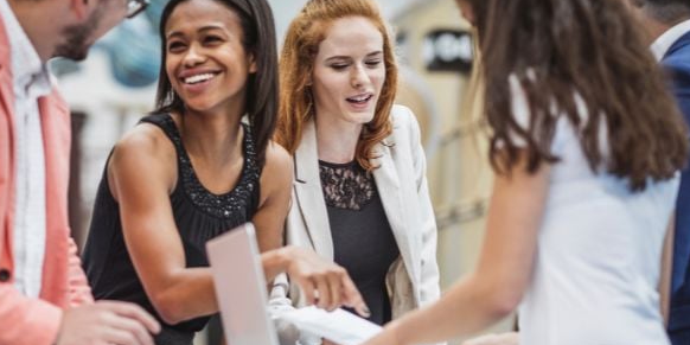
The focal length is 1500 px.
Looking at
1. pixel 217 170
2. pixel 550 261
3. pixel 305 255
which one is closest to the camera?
pixel 550 261

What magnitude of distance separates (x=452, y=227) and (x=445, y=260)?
50cm

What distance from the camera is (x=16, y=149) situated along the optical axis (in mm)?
2319

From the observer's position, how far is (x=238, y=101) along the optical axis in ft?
10.0

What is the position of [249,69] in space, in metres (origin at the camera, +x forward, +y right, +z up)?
(3.03, -0.19, 0.21)

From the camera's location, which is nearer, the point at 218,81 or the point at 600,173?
the point at 600,173

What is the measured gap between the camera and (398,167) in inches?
143

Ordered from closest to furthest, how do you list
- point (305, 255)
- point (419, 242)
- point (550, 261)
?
1. point (550, 261)
2. point (305, 255)
3. point (419, 242)

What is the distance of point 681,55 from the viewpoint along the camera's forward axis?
9.14ft

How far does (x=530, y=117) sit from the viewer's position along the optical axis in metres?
2.08

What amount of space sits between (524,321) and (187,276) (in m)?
0.75

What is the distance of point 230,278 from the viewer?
218cm

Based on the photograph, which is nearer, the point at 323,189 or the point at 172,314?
the point at 172,314

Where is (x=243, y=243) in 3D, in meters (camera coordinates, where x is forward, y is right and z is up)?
(2.13, -0.14, -0.10)

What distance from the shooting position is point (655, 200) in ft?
7.13

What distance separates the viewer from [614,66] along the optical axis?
2.16 metres

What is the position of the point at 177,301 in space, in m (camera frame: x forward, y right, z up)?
(2.70, -0.30, -0.23)

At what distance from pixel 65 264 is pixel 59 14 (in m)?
0.40

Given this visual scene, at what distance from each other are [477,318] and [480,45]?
16.3 inches

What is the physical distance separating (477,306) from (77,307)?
0.61m

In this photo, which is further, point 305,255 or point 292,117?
point 292,117

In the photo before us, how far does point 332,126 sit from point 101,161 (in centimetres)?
701

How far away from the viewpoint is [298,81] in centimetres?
367
